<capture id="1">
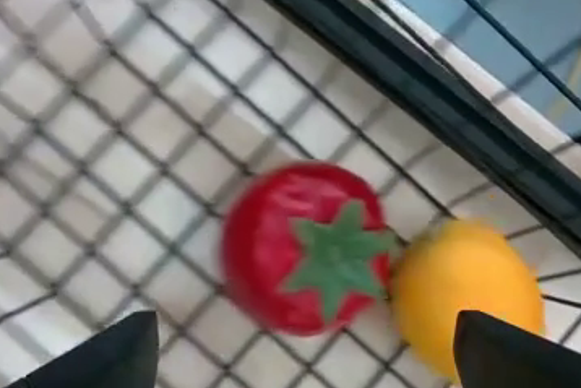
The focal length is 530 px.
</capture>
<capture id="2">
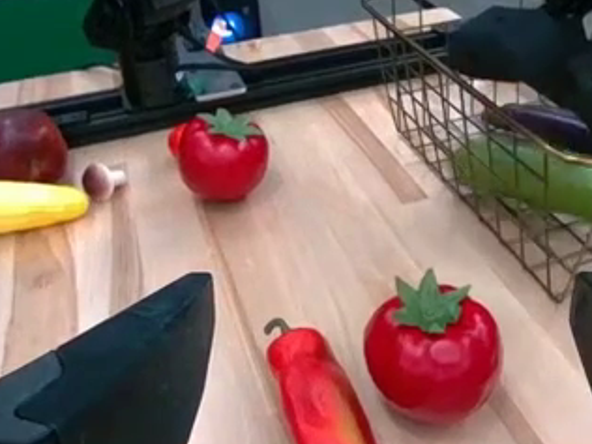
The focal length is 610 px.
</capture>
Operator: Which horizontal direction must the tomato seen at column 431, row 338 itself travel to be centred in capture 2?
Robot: left
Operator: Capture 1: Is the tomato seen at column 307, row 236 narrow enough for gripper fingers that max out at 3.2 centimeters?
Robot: no
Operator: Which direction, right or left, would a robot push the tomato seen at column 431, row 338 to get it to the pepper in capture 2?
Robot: left
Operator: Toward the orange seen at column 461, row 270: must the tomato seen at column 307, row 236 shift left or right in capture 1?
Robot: right
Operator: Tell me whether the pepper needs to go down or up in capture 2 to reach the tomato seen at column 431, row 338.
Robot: up
